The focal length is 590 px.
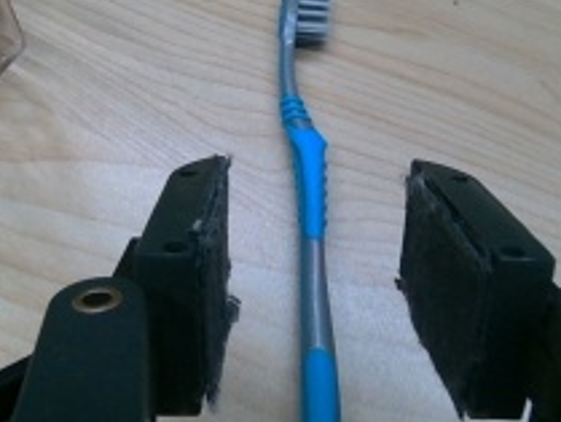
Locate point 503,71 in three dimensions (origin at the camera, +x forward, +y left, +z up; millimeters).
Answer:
(208, -80, 50)

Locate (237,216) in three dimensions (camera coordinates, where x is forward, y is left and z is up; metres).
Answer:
(0.175, 0.013, -0.001)

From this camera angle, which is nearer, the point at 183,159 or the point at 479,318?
the point at 479,318

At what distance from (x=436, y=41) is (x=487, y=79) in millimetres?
23

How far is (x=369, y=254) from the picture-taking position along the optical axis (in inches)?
6.76

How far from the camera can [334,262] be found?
0.170 m

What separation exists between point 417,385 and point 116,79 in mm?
136

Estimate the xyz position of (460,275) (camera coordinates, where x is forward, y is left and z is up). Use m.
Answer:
(0.081, -0.025, -0.009)

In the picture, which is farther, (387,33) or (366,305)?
(387,33)

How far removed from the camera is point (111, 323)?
67 mm

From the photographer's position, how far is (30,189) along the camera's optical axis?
0.578ft

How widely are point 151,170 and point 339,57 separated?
79mm

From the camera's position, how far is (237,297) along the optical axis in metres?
0.164

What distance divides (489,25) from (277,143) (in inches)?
3.86

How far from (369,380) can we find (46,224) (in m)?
0.102

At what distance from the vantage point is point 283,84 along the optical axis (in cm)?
19.0

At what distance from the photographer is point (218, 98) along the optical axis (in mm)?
196

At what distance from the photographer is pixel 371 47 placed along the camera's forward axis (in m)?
0.210

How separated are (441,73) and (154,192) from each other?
10.8 centimetres

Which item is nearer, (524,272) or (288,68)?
(524,272)

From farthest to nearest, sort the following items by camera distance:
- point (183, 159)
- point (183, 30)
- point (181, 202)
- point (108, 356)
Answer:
1. point (183, 30)
2. point (183, 159)
3. point (181, 202)
4. point (108, 356)

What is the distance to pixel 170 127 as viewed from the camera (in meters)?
0.189

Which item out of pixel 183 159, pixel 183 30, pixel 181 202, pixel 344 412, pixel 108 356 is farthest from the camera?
pixel 183 30
